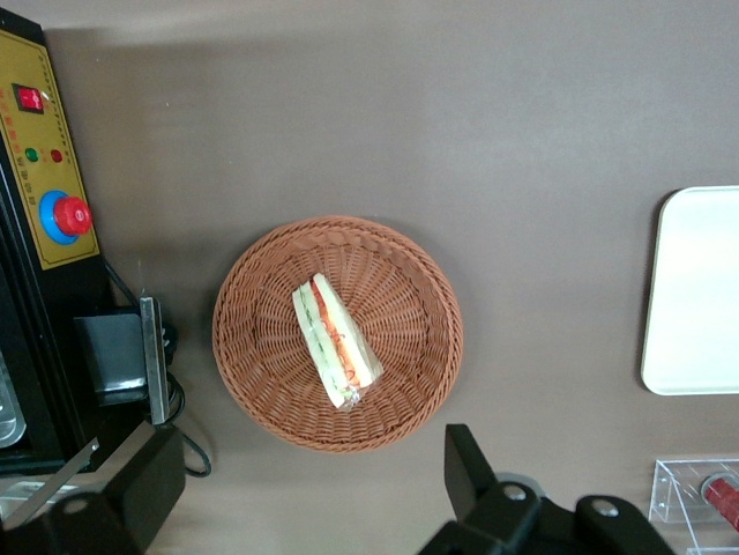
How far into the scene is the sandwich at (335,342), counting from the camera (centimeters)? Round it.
The sandwich at (335,342) sits about 48 centimeters away.
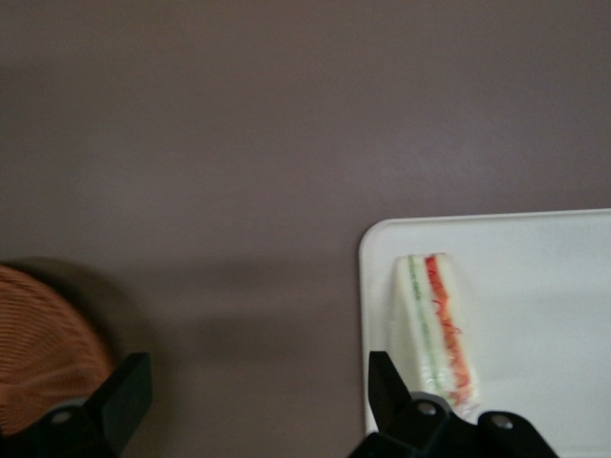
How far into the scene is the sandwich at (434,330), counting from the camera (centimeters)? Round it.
The sandwich at (434,330) sits about 32 centimeters away.
